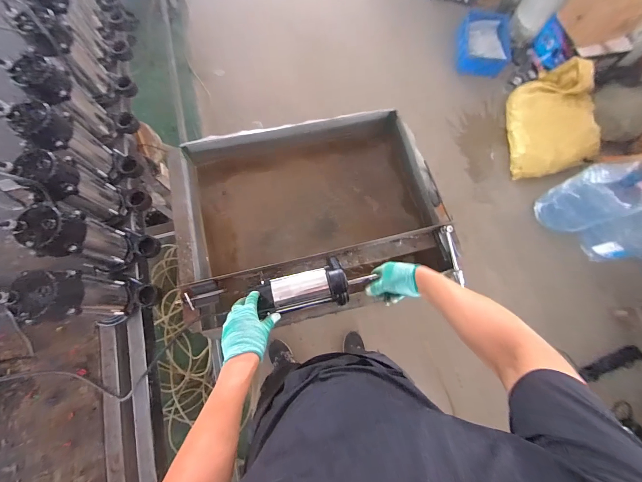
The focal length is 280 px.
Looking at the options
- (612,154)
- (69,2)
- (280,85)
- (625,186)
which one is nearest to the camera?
(69,2)

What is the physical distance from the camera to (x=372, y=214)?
995mm

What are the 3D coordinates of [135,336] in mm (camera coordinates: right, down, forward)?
(-450, 232, 680)

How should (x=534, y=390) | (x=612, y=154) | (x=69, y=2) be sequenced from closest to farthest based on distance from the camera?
(x=534, y=390) → (x=69, y=2) → (x=612, y=154)

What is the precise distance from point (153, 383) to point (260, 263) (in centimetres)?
41.0

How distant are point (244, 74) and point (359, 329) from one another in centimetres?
192.7

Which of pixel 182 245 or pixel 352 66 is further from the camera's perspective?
pixel 352 66

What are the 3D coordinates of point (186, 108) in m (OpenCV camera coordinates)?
(-0.786, -0.771, 1.636)

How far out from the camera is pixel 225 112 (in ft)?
5.997

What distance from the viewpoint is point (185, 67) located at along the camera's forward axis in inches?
68.14

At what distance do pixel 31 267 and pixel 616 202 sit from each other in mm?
2064

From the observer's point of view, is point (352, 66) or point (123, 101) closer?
point (123, 101)

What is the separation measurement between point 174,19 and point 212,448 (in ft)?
7.711

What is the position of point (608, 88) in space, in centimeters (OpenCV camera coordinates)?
(172.1, -91.0, 167.2)

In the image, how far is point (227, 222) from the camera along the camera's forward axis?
92.0 cm

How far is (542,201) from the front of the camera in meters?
1.486

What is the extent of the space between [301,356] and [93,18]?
4.789 feet

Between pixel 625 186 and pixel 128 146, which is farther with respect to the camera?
pixel 625 186

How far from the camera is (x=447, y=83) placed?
1.912 meters

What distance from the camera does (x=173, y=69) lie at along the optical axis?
1.617 meters

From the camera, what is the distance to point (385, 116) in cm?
92.8

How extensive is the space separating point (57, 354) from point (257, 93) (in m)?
1.924

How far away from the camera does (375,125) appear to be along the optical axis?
0.936 meters
